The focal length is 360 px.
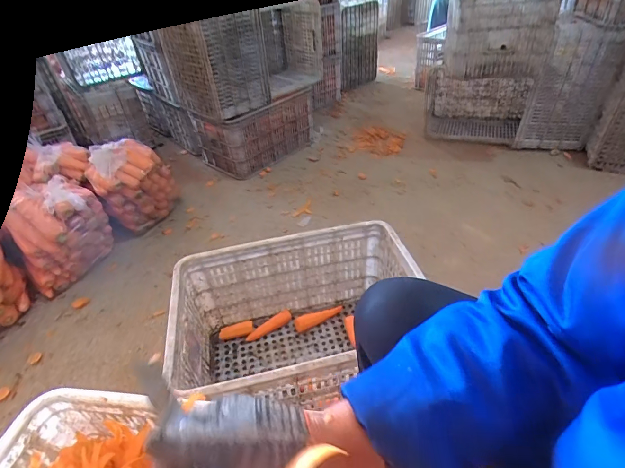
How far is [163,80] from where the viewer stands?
6.685 feet

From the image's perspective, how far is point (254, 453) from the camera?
0.260 metres

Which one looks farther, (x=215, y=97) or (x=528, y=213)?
(x=215, y=97)

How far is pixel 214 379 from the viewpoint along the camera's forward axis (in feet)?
3.013

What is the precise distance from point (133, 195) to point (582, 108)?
75.21 inches

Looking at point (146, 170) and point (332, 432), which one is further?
point (146, 170)

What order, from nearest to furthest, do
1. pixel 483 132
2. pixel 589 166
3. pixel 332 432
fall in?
pixel 332 432 → pixel 589 166 → pixel 483 132

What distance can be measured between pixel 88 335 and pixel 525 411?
3.809ft

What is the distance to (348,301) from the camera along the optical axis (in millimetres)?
1067

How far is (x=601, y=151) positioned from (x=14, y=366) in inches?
85.33

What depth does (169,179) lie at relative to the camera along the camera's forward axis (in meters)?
1.534

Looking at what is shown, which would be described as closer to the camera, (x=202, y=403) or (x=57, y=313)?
(x=202, y=403)

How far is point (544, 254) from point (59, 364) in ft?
3.969

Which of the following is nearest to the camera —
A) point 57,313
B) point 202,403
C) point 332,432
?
point 332,432

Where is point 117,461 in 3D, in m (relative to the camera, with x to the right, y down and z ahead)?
(-0.319, 0.371, 0.590)

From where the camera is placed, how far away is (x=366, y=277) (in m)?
1.025

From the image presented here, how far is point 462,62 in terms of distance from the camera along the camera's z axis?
137.1 cm

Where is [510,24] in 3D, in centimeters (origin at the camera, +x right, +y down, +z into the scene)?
(66.1, -70.0, 120.7)

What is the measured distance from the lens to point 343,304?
1072 millimetres

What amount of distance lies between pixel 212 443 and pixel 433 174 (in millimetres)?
1665

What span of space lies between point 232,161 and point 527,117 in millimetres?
1350

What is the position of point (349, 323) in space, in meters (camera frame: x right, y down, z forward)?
(0.100, 0.244, 0.988)

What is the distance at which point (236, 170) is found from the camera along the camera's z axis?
5.912 ft
